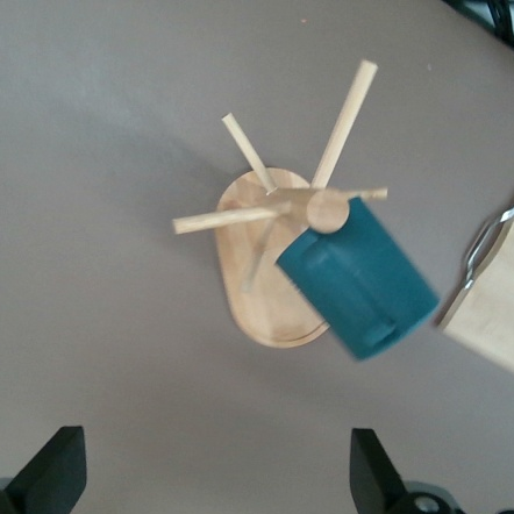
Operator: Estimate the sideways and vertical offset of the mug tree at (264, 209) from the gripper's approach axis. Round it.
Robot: It's 2 centimeters right and 10 centimeters up.
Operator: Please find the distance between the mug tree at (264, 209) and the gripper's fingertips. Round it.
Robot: My estimate: 17 centimeters.
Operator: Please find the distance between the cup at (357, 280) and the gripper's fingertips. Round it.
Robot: My estimate: 16 centimeters.
